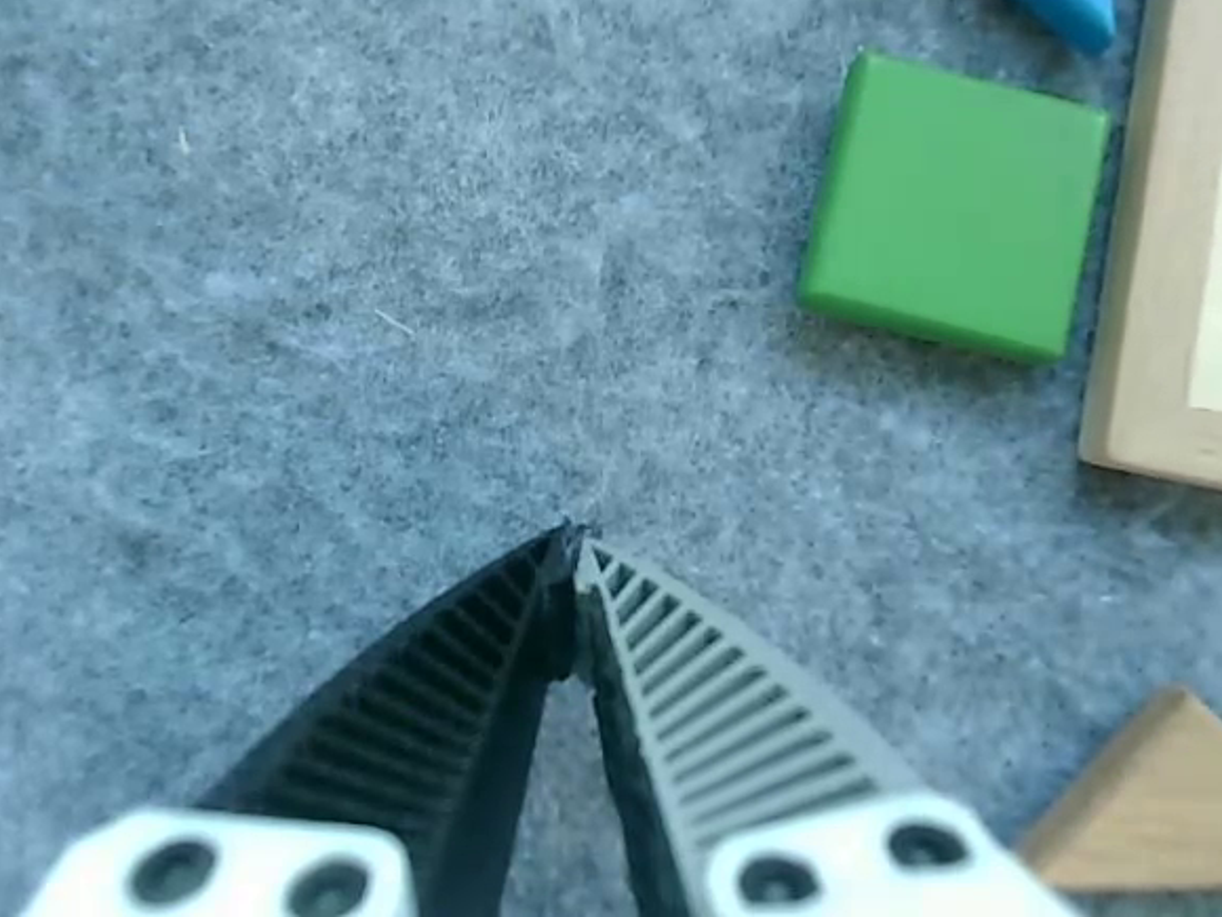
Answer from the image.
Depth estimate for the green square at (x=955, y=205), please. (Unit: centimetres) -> The green square at (x=955, y=205) sits about 12.6 centimetres away.
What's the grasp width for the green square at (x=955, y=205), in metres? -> I'd estimate 0.036 metres.
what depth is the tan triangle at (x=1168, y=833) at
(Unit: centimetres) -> Its depth is about 12.0 centimetres.
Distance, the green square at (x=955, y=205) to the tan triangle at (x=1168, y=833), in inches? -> Around 3.3 inches, point to point.
